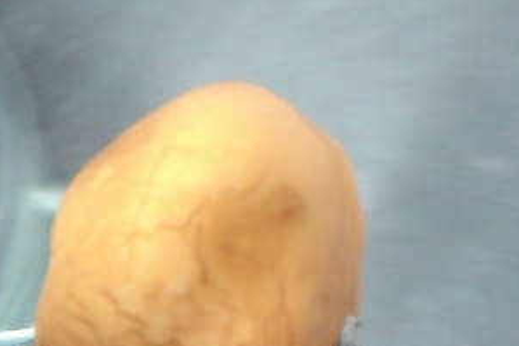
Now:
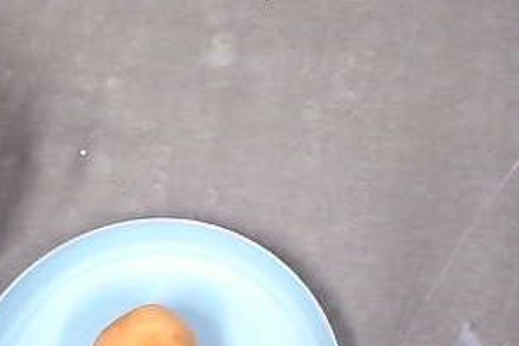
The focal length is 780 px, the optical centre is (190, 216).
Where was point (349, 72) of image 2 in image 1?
[487, 268]
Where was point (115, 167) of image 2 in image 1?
hidden
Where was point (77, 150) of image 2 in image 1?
hidden
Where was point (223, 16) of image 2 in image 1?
[384, 147]
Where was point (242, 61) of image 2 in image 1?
[386, 210]
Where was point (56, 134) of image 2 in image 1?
hidden
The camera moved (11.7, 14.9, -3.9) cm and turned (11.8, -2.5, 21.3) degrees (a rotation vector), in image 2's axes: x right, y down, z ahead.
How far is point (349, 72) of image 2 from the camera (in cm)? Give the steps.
Same point in image 1: (487, 268)
Lens distortion: small
Without the rotation = (487, 268) rotated by (-11.8, 2.5, -21.3) degrees = (561, 308)
Parallax in y = 308 − 72 = 236 px
Pixels from centre = 308 − 216 = 92 px
Depth = (focal length × move down − pixels from centre × move ahead) / parallax = (780 × 14.9 − 92 × (-3.9)) / 236 = (11622 − (-358.8)) / 236 = 11980.8 / 236 = 50.8 cm
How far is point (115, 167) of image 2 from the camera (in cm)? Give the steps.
Same point in image 1: hidden, so can't triangulate
Depth by eye ≈ 49.1 cm
